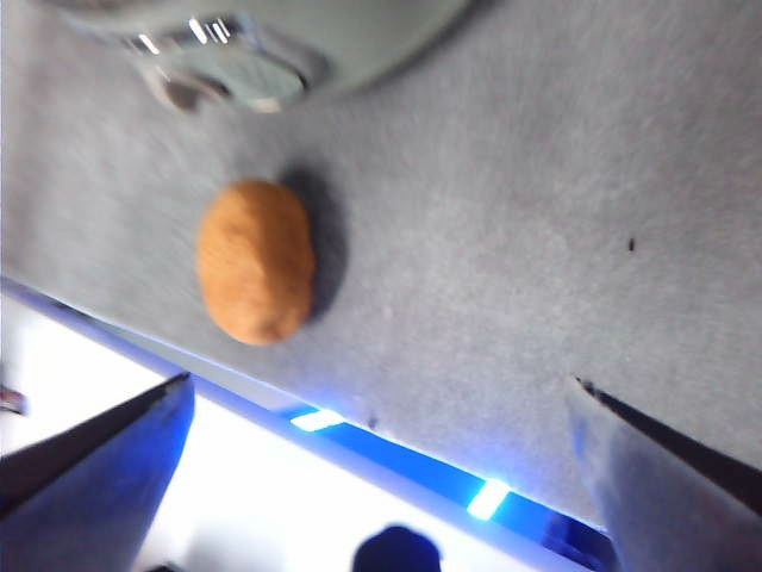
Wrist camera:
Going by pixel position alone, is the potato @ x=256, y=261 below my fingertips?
no
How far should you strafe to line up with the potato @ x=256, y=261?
7.0 cm left
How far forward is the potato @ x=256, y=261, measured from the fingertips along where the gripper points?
about 15.1 cm
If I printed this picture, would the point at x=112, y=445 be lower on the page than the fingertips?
yes
